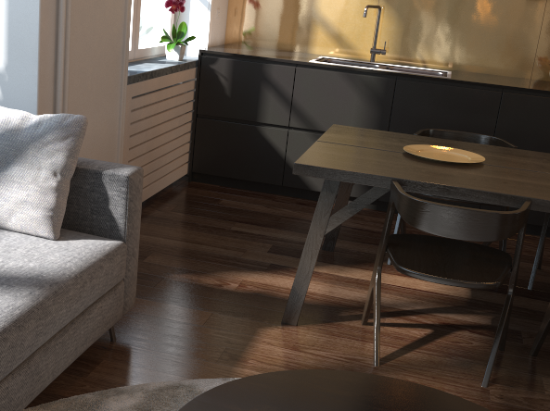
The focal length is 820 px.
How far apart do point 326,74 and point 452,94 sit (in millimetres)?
773

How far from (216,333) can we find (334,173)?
0.78 meters

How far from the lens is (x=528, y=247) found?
4912mm

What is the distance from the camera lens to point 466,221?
9.41 ft

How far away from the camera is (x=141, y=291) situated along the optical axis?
3.57 meters

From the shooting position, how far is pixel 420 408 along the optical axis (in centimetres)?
183

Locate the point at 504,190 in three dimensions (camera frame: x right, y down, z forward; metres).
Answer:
(0.86, -0.06, 3.16)

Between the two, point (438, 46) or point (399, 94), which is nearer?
point (399, 94)

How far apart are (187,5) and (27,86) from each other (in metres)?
2.39

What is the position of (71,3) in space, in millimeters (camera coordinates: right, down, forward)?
(-848, -845, 3411)

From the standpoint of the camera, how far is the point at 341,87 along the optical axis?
520 cm

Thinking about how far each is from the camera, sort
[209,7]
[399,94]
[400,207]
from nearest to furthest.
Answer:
[400,207] → [399,94] → [209,7]

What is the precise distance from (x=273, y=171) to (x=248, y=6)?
1302 mm

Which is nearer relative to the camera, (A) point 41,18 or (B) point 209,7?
(A) point 41,18

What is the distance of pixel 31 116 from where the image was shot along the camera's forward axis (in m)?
2.91

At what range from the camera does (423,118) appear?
5138mm

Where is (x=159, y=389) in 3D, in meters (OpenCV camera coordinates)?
(-0.39, 0.62, 2.72)

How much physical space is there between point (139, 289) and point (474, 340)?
1.45 metres

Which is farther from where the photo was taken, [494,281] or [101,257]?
[494,281]

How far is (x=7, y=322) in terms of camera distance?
2175 mm

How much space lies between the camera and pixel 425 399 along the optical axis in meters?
1.88

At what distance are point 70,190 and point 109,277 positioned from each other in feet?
1.25

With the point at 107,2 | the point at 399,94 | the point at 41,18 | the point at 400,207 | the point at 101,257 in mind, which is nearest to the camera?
the point at 101,257
